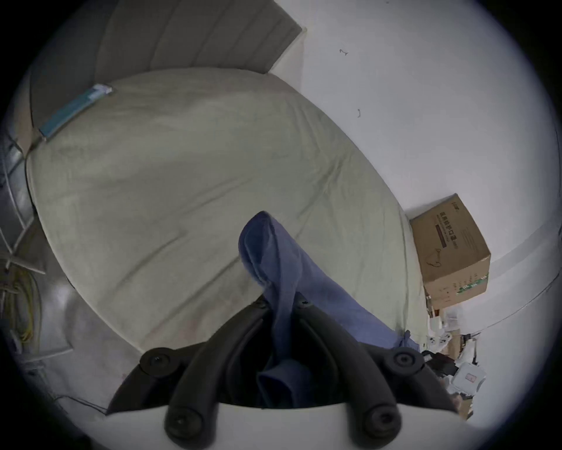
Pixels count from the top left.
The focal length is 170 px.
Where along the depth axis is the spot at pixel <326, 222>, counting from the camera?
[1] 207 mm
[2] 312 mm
2
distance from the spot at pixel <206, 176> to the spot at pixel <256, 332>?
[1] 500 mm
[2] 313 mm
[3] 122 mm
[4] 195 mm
4
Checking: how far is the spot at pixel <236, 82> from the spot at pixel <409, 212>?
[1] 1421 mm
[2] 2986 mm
1
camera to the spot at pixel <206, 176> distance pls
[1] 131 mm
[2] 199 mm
2
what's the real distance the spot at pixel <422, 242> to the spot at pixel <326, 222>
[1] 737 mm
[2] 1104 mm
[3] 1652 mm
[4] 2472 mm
2
